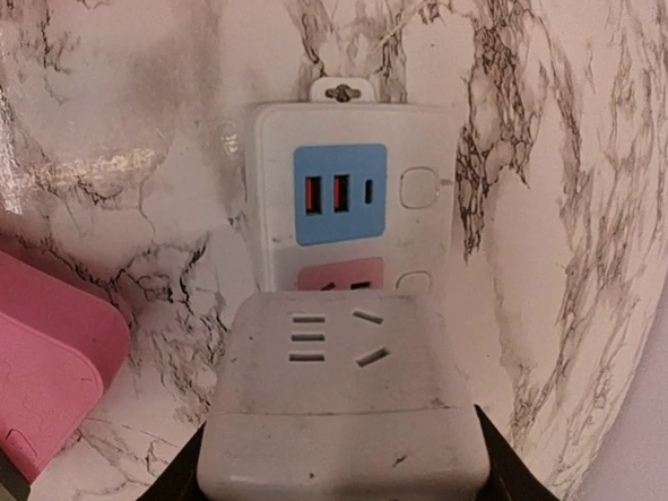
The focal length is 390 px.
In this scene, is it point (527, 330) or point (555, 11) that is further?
point (527, 330)

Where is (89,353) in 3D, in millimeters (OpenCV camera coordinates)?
(-74, 32, 101)

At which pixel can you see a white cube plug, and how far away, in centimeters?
(344, 406), 7.1 centimeters

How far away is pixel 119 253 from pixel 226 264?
0.045m

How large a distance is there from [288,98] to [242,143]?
0.025 meters

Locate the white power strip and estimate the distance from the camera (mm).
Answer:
(428, 130), 138 mm

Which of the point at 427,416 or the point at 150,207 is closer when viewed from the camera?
the point at 427,416

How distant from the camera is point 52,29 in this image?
0.338 feet

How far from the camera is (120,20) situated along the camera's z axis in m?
0.112

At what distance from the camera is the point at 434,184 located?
14.5 cm

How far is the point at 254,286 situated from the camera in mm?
165

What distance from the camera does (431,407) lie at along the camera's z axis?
7.0cm

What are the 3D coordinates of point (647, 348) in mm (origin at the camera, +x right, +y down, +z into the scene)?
(386, 124, 364)

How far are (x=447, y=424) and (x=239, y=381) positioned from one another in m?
0.042

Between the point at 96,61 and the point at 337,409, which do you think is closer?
the point at 337,409

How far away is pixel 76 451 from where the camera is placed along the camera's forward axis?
0.517 feet

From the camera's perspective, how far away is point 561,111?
0.198 m

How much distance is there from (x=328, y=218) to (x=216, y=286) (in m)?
0.060

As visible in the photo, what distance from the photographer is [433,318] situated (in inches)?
3.67

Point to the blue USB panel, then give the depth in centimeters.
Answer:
(338, 193), 13.2 centimeters
